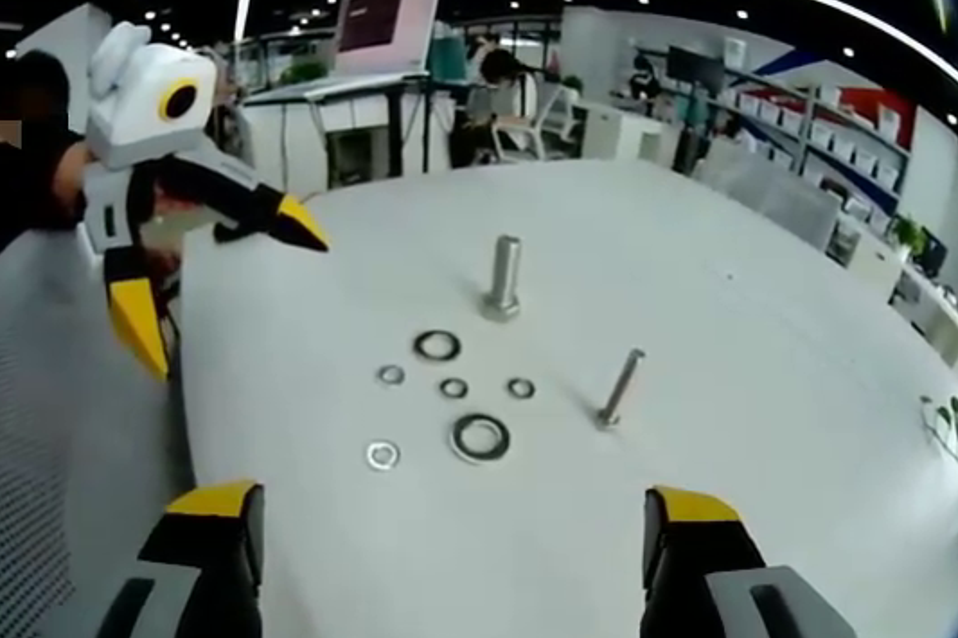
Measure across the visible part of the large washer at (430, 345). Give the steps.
True size ≈ 3.6 cm
Edges: (412, 345), (461, 345)
Apparent size = 461 - 412 = 49 px
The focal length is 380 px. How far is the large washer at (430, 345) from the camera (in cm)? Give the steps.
Depth = focal length · true size / apparent size = 380 · 3.6 / 49 = 27.9 cm
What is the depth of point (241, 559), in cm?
7.1
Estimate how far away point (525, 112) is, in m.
2.20
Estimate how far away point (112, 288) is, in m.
0.13
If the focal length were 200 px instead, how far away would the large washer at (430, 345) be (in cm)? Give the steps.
Depth = focal length · true size / apparent size = 200 · 3.6 / 49 = 14.7 cm
